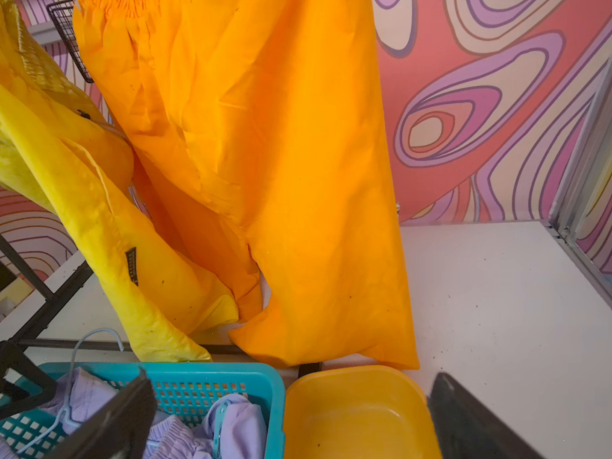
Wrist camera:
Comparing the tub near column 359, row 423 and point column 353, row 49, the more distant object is the tub near column 359, row 423.
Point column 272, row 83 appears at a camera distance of 202 mm.
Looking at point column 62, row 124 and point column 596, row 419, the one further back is point column 596, row 419.
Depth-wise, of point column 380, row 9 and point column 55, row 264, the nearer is point column 380, row 9.
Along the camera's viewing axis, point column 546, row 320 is 430 mm out.
